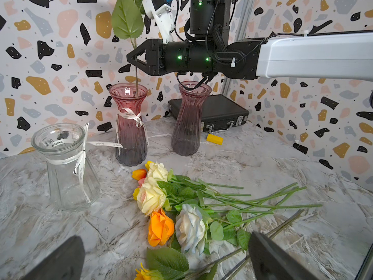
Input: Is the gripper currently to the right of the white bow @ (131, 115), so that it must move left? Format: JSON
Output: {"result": true}
